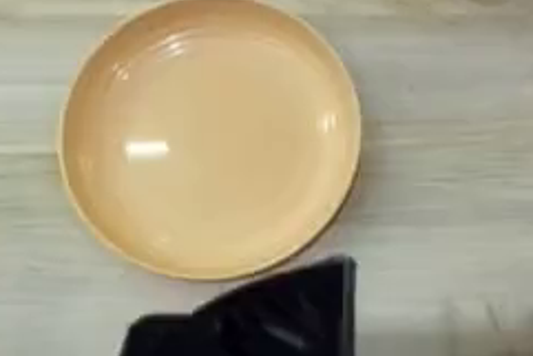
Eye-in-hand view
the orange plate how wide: About 17.3 cm.
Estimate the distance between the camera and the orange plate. About 49.6 cm.
